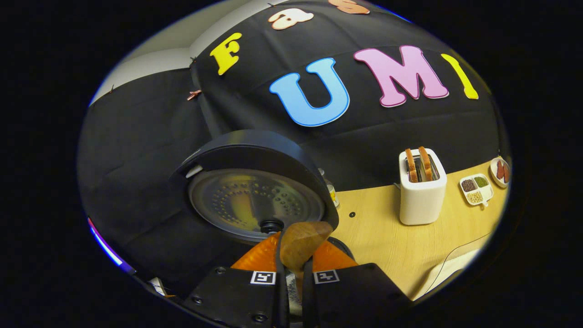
### Measure the straight-line distance from the point at x=315, y=84 to the point at x=314, y=234. Use inches. Roughly is fine.
They're about 25 inches apart.

### How far into the scene is the point at x=394, y=177, counting from the camera? Use inches. Roughly is fine.
The depth is 22 inches.

### Compute the depth of the point at x=382, y=196 in camera coordinates. Use inches. Roughly is fine.
Estimated at 19 inches.

### How far is the point at x=237, y=119 from where the picture was taken? Use inches. Roughly is fine.
Roughly 29 inches.

### How much depth separates the point at x=314, y=234 from the point at x=338, y=185? Use inches. Roughly is fine.
Something like 24 inches.

### is the point at x=303, y=88 further away than 54 inches from cam
nope

### What is the true 3D distance from the point at x=338, y=185 to the point at x=394, y=177? Use inches. Roughly is fine.
11 inches or so.

